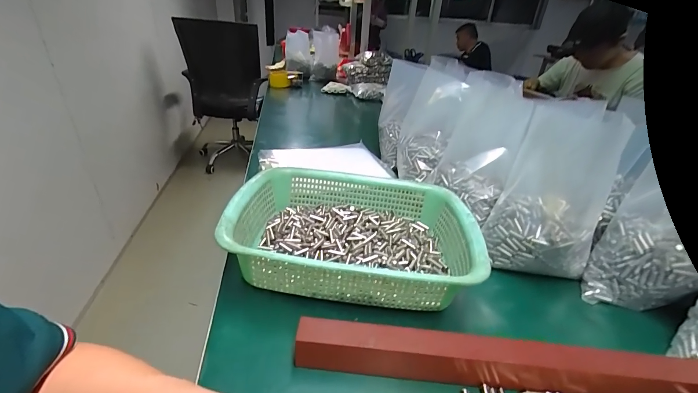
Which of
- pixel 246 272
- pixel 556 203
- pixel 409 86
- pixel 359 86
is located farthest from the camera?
pixel 359 86

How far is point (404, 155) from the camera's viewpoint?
0.64 meters

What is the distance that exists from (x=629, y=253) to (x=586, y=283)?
0.205 feet

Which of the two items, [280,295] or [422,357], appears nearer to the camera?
[422,357]

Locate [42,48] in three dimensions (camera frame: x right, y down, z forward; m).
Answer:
(-0.959, -0.464, 1.017)

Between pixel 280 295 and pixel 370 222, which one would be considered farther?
pixel 370 222

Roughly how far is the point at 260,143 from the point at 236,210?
1.503 ft

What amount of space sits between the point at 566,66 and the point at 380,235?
136.4cm

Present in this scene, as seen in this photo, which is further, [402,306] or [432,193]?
[432,193]

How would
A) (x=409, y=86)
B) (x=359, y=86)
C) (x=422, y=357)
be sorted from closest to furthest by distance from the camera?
1. (x=422, y=357)
2. (x=409, y=86)
3. (x=359, y=86)

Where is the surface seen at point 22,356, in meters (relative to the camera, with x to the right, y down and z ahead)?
(-0.212, 0.104, 0.211)

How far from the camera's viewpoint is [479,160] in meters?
0.49

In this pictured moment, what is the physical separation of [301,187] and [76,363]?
32.8cm

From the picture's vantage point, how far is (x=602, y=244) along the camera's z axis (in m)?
0.43

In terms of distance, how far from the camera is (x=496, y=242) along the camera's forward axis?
443mm

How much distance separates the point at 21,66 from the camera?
105.7 centimetres

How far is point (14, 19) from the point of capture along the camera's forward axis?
98.6cm

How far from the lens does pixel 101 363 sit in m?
0.25

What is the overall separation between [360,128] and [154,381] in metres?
1.23

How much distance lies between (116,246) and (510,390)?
173.7 cm

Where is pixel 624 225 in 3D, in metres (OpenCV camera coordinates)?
(0.348, 0.037, 0.411)

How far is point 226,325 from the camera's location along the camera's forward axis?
33.0 cm

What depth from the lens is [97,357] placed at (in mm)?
252
